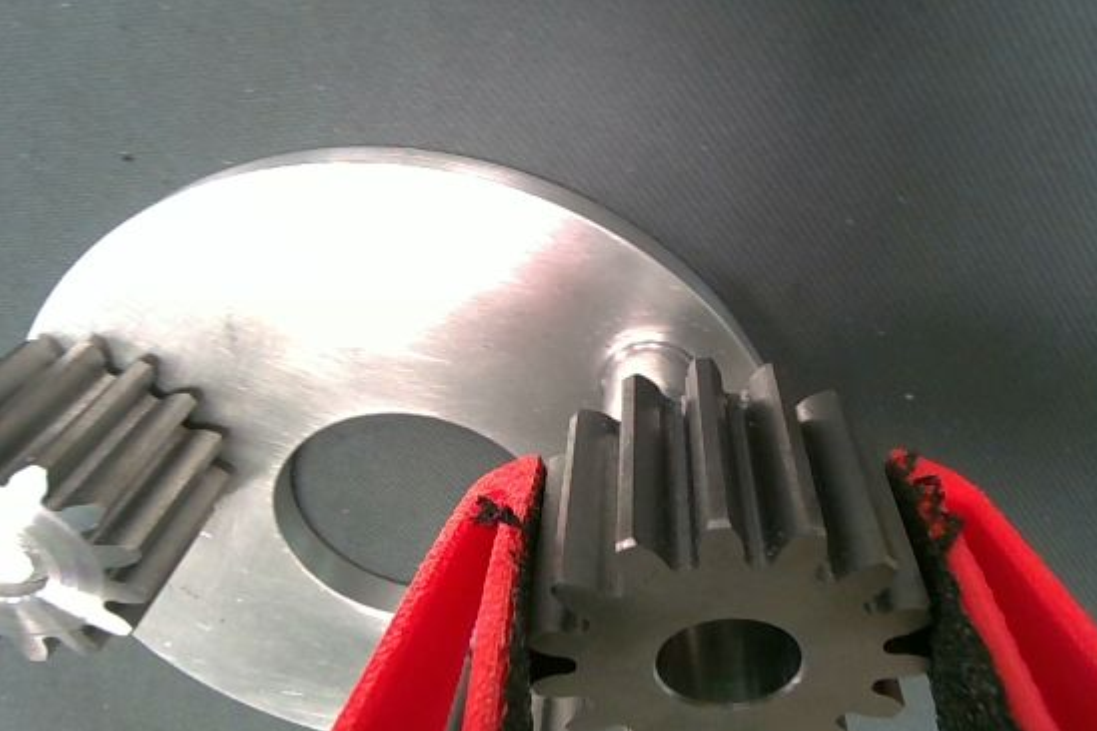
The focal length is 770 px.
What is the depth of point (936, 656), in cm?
7.8
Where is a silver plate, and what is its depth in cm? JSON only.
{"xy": [320, 288], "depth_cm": 11.7}
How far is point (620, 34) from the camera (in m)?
0.107
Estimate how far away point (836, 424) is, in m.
0.086
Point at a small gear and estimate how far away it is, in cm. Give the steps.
Position in the image: (110, 482)
Edge pixels: (112, 370), (112, 634)
Span in the image = 634 - 370 = 264 px
Actual span ≈ 3.9 cm
Distance = focal length · actual span / span in the image = 770 · 3.9 / 264 = 11.4 cm
